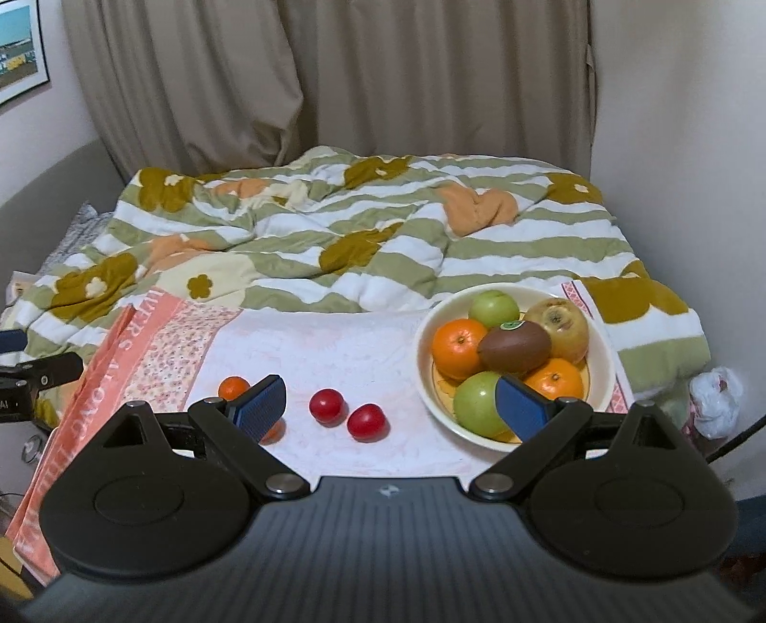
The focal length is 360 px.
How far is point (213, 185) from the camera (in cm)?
108.1
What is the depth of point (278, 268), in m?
0.800
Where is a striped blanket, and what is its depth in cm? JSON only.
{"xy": [336, 230], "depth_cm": 91.7}
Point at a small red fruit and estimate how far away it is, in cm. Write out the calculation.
Position in the image: (368, 424)
Endpoints: (357, 408), (377, 439)
Span in the image = sqrt((377 - 357)^2 + (439 - 408)^2) = 37 px
Actual span: about 3.2 cm
Depth = focal length * actual span / span in the image = 360 * 3.2 / 37 = 31.1 cm
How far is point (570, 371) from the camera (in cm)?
27.0
